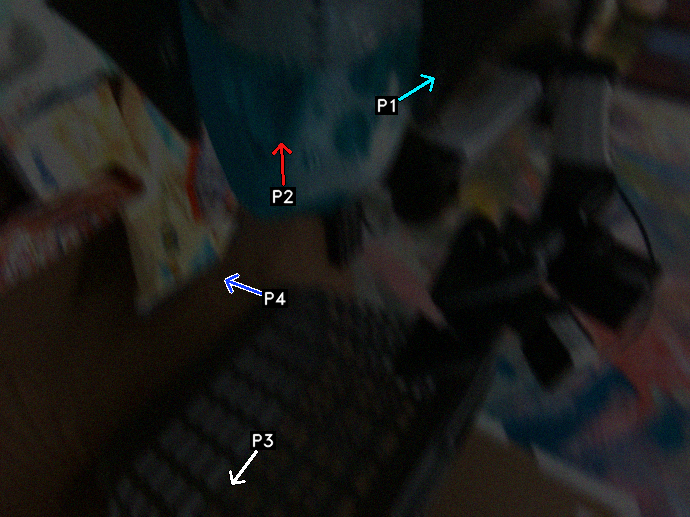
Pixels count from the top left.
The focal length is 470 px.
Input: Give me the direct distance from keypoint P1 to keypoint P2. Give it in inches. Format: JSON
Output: {"result_in": 1.1}
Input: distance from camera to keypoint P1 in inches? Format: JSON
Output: {"result_in": 2.9}
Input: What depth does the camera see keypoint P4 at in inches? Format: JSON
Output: {"result_in": 20.0}
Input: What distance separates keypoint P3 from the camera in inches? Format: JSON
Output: {"result_in": 16.1}
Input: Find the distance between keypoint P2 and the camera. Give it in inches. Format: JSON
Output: {"result_in": 3.1}
